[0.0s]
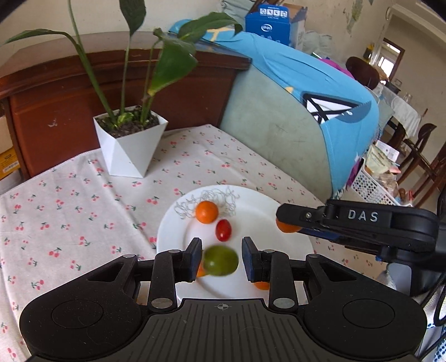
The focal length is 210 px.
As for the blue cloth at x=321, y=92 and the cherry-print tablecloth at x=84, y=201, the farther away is the blue cloth.
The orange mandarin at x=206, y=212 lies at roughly 254 mm from the camera.
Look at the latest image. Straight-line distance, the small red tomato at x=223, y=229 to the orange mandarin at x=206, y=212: 31 mm.
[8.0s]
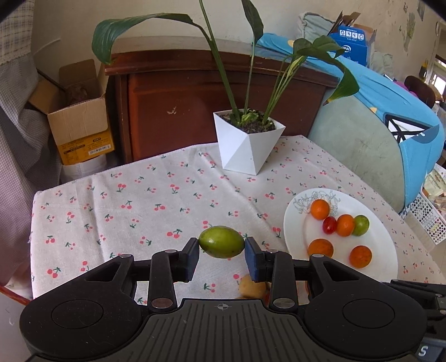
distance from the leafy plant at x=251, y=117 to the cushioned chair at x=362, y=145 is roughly 308 mm
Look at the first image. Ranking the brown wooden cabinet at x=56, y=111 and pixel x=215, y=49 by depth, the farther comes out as pixel x=215, y=49.
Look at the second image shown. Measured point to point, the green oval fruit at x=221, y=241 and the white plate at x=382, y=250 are 278 mm apart.
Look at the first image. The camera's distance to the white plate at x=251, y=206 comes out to 306 mm.
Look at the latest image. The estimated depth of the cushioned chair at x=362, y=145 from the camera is 406 mm.
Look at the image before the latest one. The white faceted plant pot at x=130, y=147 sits 247 mm from the camera.
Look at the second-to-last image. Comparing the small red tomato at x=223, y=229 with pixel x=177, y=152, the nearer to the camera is the small red tomato at x=223, y=229.
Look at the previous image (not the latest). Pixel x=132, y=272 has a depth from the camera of 81 mm.
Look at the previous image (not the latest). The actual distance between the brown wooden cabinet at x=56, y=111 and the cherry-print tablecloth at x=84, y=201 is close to 137 mm.
